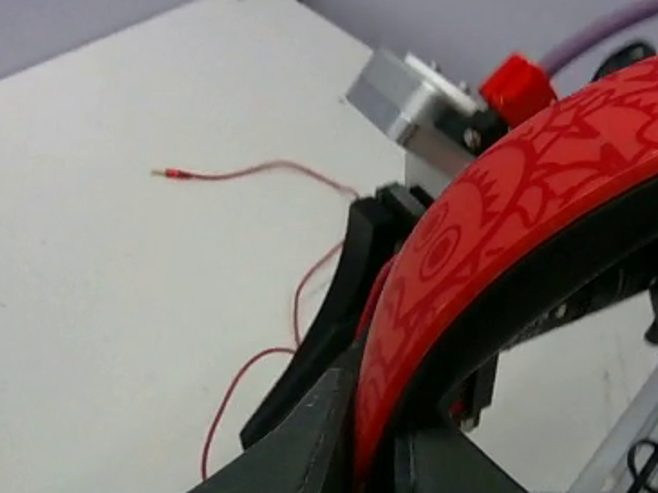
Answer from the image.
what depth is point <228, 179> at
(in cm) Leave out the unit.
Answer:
72.1
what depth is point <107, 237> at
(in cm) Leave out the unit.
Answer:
65.9
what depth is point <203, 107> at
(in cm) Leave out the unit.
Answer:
78.9
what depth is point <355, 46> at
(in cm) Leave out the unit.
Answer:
89.5
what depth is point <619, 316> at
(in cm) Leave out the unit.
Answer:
65.4
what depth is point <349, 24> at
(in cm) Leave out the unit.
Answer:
96.6
